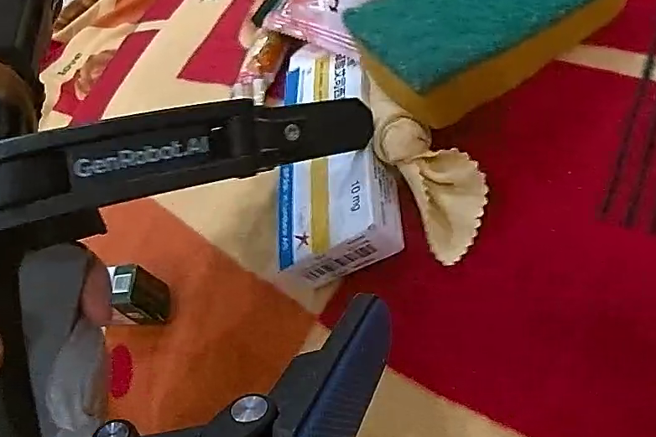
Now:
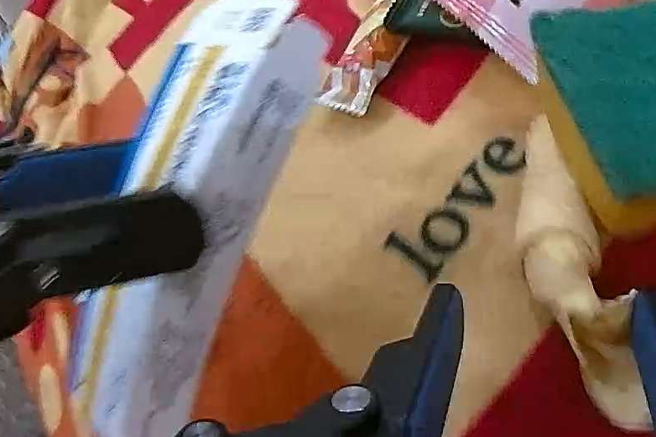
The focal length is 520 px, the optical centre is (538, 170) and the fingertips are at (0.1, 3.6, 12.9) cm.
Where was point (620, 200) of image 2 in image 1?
[423, 97]
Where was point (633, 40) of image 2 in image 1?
[415, 3]
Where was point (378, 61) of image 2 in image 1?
[264, 72]
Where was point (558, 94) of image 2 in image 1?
[370, 52]
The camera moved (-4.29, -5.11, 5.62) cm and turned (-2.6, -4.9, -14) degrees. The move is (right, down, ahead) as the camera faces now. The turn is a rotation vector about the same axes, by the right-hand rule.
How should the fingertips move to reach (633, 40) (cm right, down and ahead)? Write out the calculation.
Match in image 1: (415, 3)
Lens distortion: too large to triangulate
Estimated depth ≈ 13.8 cm
Right of the camera ≈ 2.6 cm
Down from the camera ≈ -3.6 cm
Offset = (right, down, depth) - fingertips = (2.6, -3.6, 13.8) - (0.1, 3.6, 12.9) = (2.5, -7.2, 0.9) cm
Between the fingers? no
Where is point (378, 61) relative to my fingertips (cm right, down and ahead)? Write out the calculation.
Match in image 1: (264, 72)
Lens distortion: too large to triangulate
Estimated depth ≈ 19.3 cm
Right of the camera ≈ -6.2 cm
Down from the camera ≈ -4.3 cm
Offset = (right, down, depth) - fingertips = (-6.2, -4.3, 19.3) - (0.1, 3.6, 12.9) = (-6.3, -7.9, 6.4) cm
Between the fingers? no
